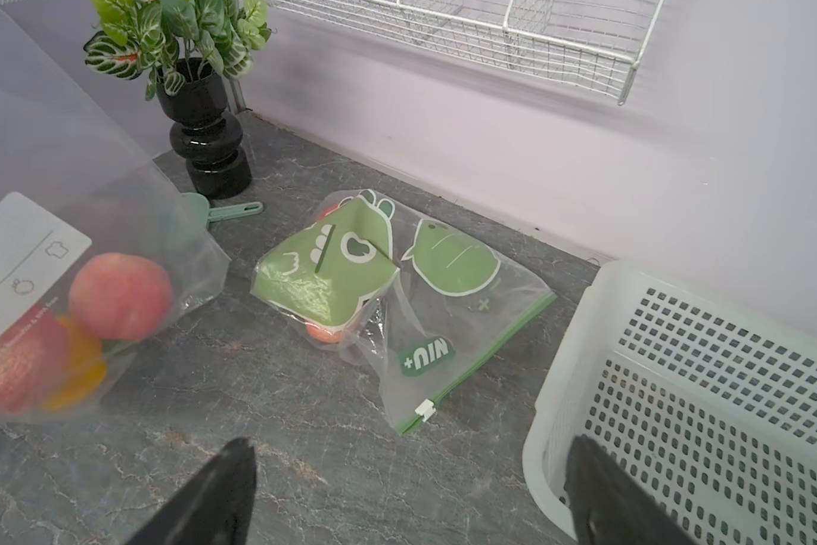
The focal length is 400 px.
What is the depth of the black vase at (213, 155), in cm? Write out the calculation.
Actual span ≈ 17.6 cm
Edge pixels: (185, 83), (230, 196)
Span in the image = √((230 - 185)² + (196 - 83)²) = 122 px
Distance = focal length × actual span / span in the image = 400 × 17.6 / 122 = 57.7 cm
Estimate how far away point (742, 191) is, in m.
0.439
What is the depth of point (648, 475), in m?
0.378
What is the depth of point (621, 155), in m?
0.496
